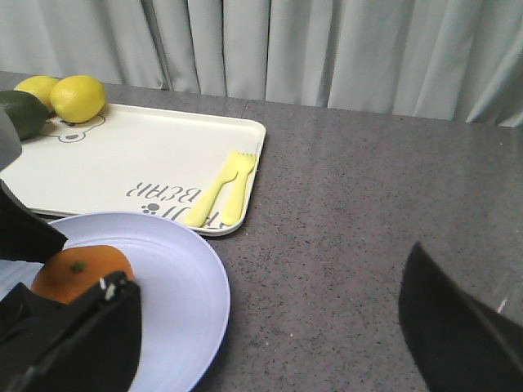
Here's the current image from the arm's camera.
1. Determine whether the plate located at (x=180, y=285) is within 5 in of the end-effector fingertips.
no
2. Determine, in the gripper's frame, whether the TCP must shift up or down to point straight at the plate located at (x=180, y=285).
down
